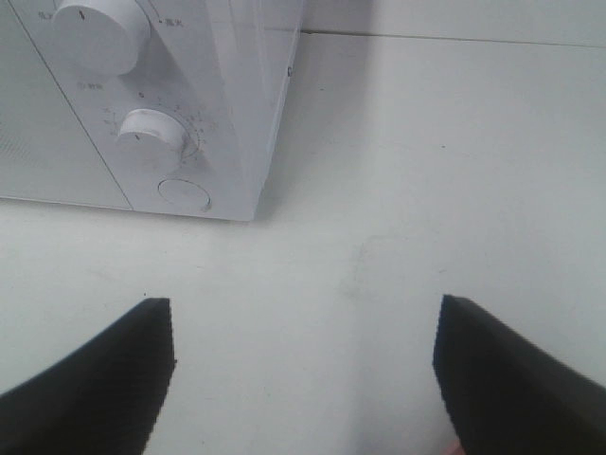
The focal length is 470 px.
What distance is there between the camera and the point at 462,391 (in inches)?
4.10

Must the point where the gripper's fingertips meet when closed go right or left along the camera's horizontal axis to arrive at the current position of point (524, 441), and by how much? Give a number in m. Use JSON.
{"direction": "right", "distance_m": 0.037}

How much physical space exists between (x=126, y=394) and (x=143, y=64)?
0.611 ft

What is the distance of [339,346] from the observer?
31.2 cm

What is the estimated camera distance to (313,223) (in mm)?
369

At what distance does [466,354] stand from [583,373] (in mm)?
252

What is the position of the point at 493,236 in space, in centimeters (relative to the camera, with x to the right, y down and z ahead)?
(14.4, 2.0, 35.8)

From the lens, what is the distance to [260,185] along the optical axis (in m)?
0.357

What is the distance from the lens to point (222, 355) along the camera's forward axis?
0.311 metres

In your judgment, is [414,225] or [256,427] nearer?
[256,427]

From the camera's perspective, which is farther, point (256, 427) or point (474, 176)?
point (474, 176)

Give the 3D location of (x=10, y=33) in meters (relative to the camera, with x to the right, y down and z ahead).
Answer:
(-0.143, -0.086, 0.233)

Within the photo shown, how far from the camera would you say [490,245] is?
1.159ft

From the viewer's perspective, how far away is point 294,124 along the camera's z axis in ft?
1.410

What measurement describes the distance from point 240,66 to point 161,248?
0.160m

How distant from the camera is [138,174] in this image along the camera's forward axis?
318 mm

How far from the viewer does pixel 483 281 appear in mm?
337

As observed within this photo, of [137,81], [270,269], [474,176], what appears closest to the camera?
[137,81]

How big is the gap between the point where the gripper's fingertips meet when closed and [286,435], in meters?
0.192

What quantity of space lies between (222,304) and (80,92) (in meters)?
0.162

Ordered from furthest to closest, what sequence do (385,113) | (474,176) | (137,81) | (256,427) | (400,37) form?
(400,37) > (385,113) > (474,176) > (256,427) > (137,81)

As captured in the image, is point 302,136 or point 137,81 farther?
point 302,136

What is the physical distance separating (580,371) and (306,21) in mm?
407

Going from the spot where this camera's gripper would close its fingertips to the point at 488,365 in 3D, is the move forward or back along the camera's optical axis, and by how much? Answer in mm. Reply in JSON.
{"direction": "back", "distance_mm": 28}

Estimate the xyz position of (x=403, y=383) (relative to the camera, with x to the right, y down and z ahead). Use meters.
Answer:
(0.063, 0.109, 0.298)

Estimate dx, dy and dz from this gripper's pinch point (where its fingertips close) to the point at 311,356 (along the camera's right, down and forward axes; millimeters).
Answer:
(5, 65, 189)

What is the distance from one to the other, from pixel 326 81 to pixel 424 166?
0.134m
